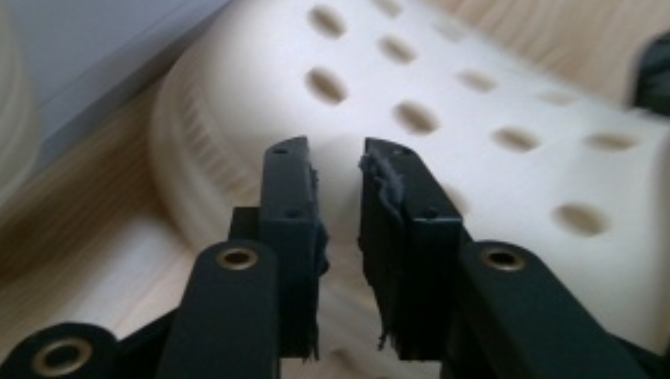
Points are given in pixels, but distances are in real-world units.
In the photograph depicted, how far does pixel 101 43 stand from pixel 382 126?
108 mm

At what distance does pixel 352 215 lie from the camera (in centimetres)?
10.3

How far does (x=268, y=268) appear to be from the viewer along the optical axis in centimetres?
7.0

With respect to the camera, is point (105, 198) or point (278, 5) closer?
point (278, 5)

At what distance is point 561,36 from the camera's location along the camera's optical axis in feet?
0.913

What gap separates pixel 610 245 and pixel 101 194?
5.18 inches

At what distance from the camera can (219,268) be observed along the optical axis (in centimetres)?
7.0

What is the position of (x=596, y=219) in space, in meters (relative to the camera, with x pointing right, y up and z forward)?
(0.047, -0.005, 0.097)

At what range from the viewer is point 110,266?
141 mm

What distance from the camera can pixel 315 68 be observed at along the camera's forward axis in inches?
4.28

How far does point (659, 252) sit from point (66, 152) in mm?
152

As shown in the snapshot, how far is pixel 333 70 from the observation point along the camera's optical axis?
0.110 m

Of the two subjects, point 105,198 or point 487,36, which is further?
point 487,36

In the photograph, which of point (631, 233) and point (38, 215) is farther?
point (38, 215)

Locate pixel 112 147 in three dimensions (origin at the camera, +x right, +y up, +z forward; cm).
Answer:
(-7.1, 1.3, 15.5)

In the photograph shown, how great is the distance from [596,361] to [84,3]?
17.4cm

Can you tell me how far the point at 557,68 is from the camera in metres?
0.264
